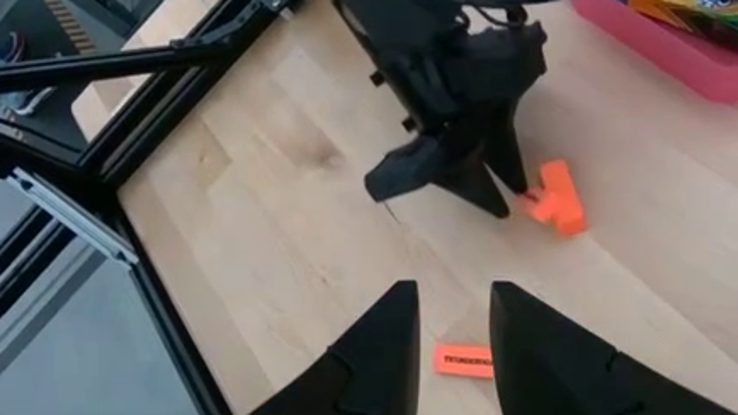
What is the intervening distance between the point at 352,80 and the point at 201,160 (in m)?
0.198

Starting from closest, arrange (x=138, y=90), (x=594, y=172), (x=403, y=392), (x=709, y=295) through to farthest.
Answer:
1. (x=403, y=392)
2. (x=709, y=295)
3. (x=594, y=172)
4. (x=138, y=90)

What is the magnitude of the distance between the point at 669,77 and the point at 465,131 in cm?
18.1

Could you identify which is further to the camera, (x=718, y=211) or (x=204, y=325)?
(x=204, y=325)

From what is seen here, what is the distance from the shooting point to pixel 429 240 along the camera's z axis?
46.9cm

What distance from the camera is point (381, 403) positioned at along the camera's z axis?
0.061m

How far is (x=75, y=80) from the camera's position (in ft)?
1.886

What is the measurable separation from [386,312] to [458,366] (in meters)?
0.346

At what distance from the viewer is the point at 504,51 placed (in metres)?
0.348

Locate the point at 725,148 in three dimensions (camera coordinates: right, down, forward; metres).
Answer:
(0.259, -0.043, 0.382)

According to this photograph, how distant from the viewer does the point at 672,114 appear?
16.01 inches

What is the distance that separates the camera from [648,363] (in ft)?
1.186

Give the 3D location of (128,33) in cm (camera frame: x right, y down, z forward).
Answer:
(-76.2, -55.5, 181.8)

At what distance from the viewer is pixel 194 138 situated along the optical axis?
2.135 ft

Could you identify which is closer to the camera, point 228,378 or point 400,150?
point 400,150

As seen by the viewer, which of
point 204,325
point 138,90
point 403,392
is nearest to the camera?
point 403,392

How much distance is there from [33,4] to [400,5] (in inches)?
120.10

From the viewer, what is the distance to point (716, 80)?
0.366 metres

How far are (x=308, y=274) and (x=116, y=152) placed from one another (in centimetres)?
32.0

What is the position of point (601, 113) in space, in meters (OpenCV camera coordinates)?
(0.188, -0.076, 0.434)

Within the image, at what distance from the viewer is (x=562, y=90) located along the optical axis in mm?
456

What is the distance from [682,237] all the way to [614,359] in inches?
14.18

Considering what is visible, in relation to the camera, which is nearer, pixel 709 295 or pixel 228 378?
pixel 709 295
